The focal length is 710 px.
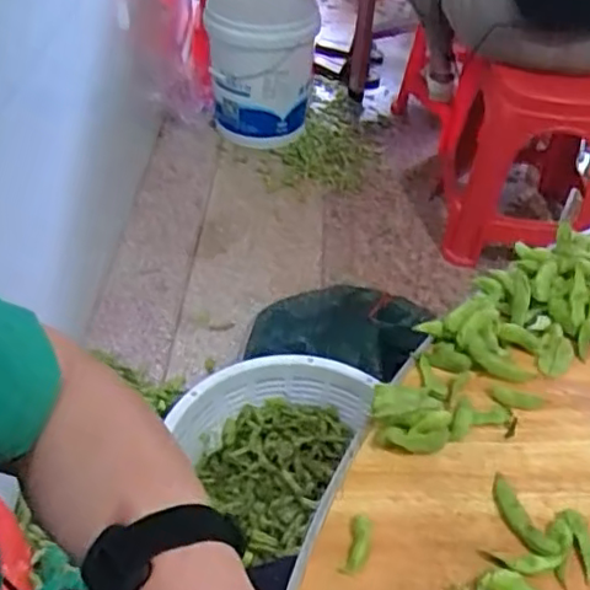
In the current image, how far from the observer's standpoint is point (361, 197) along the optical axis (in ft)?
6.038

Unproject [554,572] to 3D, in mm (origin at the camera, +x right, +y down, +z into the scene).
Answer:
(146, 155, 402)

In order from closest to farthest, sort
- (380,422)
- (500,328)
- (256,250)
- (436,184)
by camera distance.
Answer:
(380,422)
(500,328)
(256,250)
(436,184)

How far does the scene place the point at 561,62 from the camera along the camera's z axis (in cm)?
139.3

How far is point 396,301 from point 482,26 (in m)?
0.594

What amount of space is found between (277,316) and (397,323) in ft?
0.862

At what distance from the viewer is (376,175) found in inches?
75.22

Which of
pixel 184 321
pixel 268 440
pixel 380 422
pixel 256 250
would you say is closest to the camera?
pixel 380 422

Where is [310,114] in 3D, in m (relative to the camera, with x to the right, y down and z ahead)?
(0.044, -0.524, 2.060)

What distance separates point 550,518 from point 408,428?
97 mm

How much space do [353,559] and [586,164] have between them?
1951 mm

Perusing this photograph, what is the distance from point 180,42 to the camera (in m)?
2.060

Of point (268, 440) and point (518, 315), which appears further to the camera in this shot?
point (268, 440)

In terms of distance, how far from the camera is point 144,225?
5.697ft

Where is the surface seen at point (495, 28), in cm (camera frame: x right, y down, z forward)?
(40.4, -53.5, 140.6)

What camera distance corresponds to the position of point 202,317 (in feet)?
5.052

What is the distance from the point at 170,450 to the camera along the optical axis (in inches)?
14.94

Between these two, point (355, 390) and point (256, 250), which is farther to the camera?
point (256, 250)

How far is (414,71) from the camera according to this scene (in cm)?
197.4

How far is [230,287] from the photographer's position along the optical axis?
1.603 m

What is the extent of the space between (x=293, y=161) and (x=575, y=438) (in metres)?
1.533

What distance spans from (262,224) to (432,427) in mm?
1361

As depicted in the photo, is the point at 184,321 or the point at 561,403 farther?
the point at 184,321
